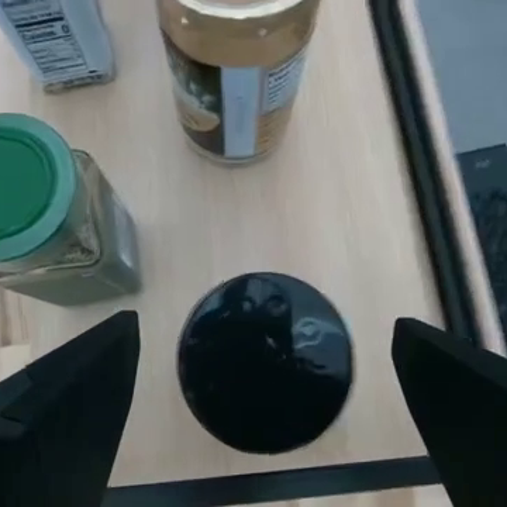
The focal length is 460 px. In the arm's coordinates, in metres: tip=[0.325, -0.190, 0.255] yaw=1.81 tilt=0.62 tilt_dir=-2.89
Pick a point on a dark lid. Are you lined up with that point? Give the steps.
Dark lid: at (266, 347)
Going straight down, the gripper lands at: (269, 334)
Offset right in the image ~ -0.001 m
Offset up in the image ~ -0.003 m
Image right, in the arm's axes = (cos(yaw), sin(yaw)) = (cos(1.81), sin(1.81)) = (-0.237, 0.972)
Image up, in the arm's axes = (-sin(yaw), cos(yaw)) = (-0.972, -0.237)
Move = offset right * image right + offset up * image up = -0.001 * (-0.237, 0.972) + (-0.003) * (-0.972, -0.237) = (0.003, 0.000) m
New position = tip + move = (0.325, -0.190) + (0.003, 0.000) = (0.328, -0.190) m
Length of the move = sqrt(0.003**2 + 0.000**2) = 0.003 m
Lined up (within 0.02 m)? 0.003 < 0.02, so yes
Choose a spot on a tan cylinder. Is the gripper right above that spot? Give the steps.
Tan cylinder: at (234, 40)
Going straight down, the gripper lands at: (269, 334)
Offset right in the image ~ -0.009 m
Offset up in the image ~ 0.092 m
Image right, in the arm's axes = (cos(yaw), sin(yaw)) = (cos(1.81), sin(1.81)) = (-0.237, 0.972)
Image up, in the arm's axes = (-sin(yaw), cos(yaw)) = (-0.972, -0.237)
Move = offset right * image right + offset up * image up = -0.009 * (-0.237, 0.972) + 0.092 * (-0.972, -0.237) = (-0.087, -0.031) m
New position = tip + move = (0.325, -0.190) + (-0.087, -0.031) = (0.238, -0.221) m
Length of the move = sqrt((-0.087)**2 + (-0.031)**2) = 0.092 m
Lined up (within 0.02 m)? 0.092 >= 0.02, so no
